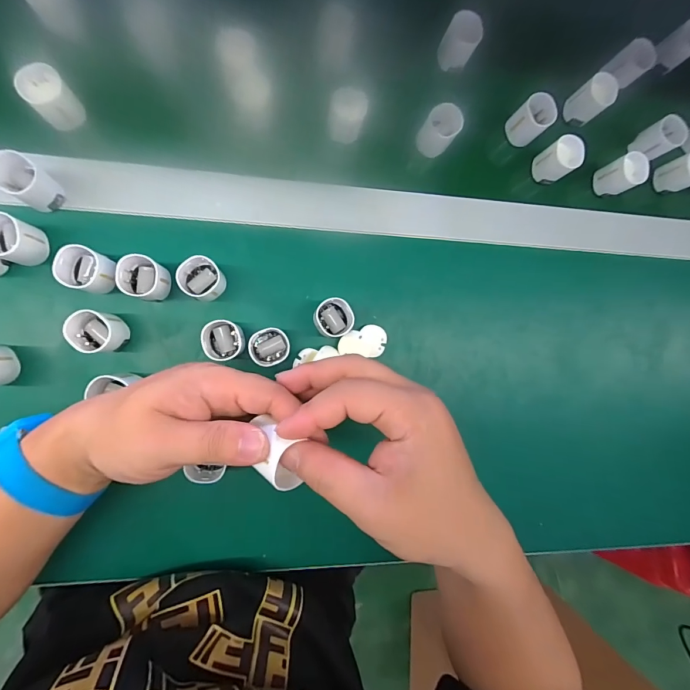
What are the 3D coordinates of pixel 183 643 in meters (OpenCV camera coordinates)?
(-0.108, 0.200, 0.250)

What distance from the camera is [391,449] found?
0.186 meters

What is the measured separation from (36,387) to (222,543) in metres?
0.196

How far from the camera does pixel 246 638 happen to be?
0.901 ft

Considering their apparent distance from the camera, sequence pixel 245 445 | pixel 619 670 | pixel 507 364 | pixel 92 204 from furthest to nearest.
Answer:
1. pixel 619 670
2. pixel 507 364
3. pixel 92 204
4. pixel 245 445

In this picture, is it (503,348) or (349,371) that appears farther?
(503,348)

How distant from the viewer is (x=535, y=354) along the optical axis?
14.44 inches

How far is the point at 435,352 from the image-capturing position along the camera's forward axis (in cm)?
34.3

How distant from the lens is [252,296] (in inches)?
12.74

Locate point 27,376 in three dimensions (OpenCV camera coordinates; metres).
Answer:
(-0.248, 0.025, 0.293)

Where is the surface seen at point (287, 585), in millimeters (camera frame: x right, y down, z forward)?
(-47, 195, 303)

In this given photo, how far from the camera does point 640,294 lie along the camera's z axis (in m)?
0.386

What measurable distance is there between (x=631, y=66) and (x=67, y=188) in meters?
0.518

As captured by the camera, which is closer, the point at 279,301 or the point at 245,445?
the point at 245,445

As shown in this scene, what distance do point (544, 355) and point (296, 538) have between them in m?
0.289

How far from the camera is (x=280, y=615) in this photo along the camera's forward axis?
28.6 cm

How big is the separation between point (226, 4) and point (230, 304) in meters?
0.899

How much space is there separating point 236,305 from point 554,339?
0.304 m

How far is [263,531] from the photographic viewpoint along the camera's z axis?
0.327 m

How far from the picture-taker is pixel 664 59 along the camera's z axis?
37.8cm

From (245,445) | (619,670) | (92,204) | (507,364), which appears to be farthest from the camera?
(619,670)

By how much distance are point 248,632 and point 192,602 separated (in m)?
0.048

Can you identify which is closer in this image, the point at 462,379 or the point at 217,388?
the point at 217,388
